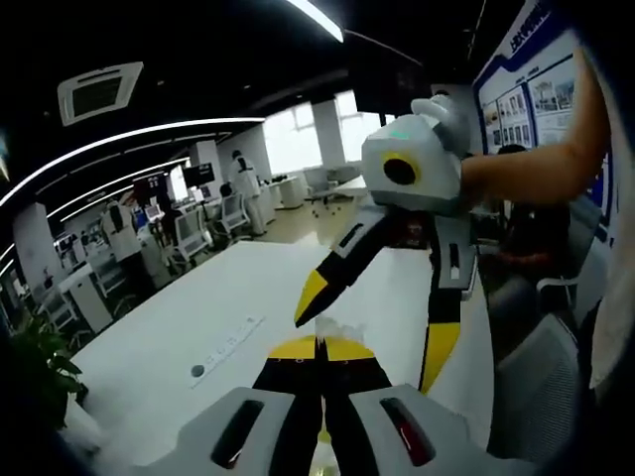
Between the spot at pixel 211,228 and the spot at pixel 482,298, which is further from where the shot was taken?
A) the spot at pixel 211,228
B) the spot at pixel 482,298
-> A
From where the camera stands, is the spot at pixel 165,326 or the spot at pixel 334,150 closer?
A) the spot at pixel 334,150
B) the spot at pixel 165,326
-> B
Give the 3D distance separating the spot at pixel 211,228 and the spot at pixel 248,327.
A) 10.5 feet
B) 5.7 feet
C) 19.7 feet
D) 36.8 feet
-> A
